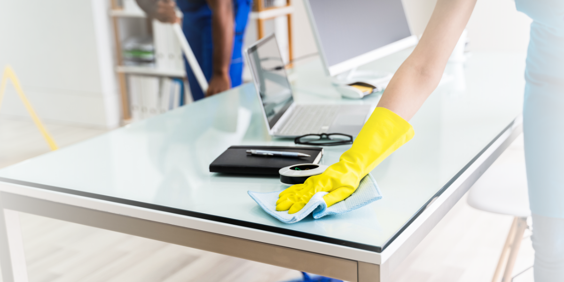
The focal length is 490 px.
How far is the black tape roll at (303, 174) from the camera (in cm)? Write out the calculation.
Endpoints: (279, 173), (328, 167)
Real span ≈ 9.3 cm
Span in the image = sqrt((328 - 279)^2 + (173 - 167)^2) = 49 px
Distance = focal length * real span / span in the image = 490 * 9.3 / 49 = 93.0 cm
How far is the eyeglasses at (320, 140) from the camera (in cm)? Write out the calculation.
Endpoints: (294, 139), (353, 139)
Real span ≈ 14.4 cm
Span in the image = 353 - 294 = 59 px
Distance = focal length * real span / span in the image = 490 * 14.4 / 59 = 119.6 cm
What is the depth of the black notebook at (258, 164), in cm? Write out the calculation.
Endpoints: (213, 160), (318, 162)
Real span ≈ 21.8 cm
Span in the image = sqrt((318 - 213)^2 + (162 - 160)^2) = 105 px
Distance = focal length * real span / span in the image = 490 * 21.8 / 105 = 101.7 cm
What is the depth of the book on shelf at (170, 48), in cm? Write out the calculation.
Endpoints: (165, 23), (170, 70)
Real span ≈ 35.0 cm
Span in the image = sqrt((170 - 165)^2 + (70 - 23)^2) = 47 px
Distance = focal length * real span / span in the image = 490 * 35.0 / 47 = 364.9 cm
